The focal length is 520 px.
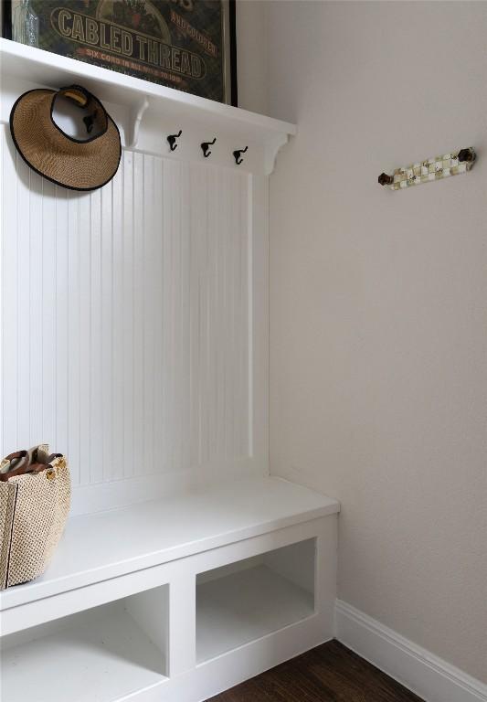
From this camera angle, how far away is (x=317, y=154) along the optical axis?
193cm

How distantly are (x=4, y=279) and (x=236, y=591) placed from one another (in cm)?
142

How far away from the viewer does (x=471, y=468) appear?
4.80 feet

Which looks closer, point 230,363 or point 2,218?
point 2,218

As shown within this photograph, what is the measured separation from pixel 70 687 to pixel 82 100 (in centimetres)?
174

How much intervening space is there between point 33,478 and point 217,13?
185 centimetres

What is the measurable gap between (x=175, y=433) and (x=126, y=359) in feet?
1.14

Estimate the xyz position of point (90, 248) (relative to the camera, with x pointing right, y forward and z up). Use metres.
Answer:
(-0.51, 1.75, 0.35)

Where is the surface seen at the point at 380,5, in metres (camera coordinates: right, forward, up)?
(0.44, 1.69, 1.12)

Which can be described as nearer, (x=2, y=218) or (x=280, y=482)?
(x=2, y=218)

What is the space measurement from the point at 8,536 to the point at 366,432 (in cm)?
113

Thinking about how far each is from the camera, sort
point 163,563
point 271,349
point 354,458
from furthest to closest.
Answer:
point 271,349, point 354,458, point 163,563

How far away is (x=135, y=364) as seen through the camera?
186 centimetres

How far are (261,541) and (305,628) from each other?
0.40 meters

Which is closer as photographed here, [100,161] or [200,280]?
[100,161]

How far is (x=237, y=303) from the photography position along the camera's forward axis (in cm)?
212

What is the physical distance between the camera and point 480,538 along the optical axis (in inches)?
56.8

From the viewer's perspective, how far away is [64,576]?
4.33 ft

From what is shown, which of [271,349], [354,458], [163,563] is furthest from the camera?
[271,349]

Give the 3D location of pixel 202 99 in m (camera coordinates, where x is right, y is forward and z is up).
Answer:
(-0.14, 1.76, 0.85)

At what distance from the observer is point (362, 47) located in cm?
176

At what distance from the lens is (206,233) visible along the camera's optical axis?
2.02 metres

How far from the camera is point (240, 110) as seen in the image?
1.87 meters
